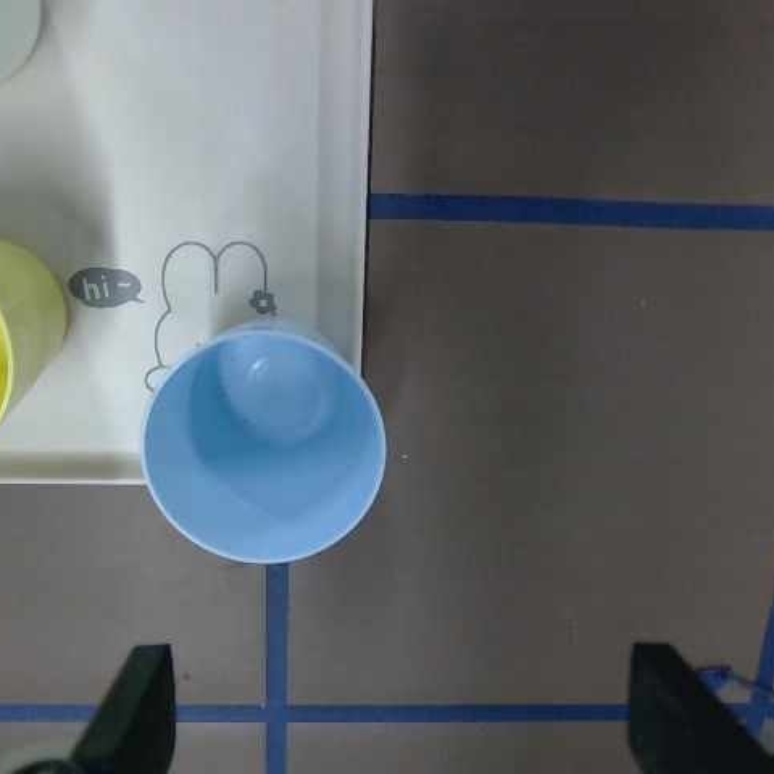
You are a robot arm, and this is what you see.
> fingertips to the cup near column 262, row 428, full move in tool frame pls
[1] left: 5.1 centimetres, up: 2.3 centimetres and forward: 16.0 centimetres [2] left: 5.1 centimetres, down: 2.3 centimetres and forward: 16.0 centimetres [3] right: 5.1 centimetres, up: 2.3 centimetres and forward: 16.0 centimetres [4] right: 5.1 centimetres, down: 2.3 centimetres and forward: 16.0 centimetres
[1] left: 5.1 centimetres, up: 2.3 centimetres and forward: 16.0 centimetres
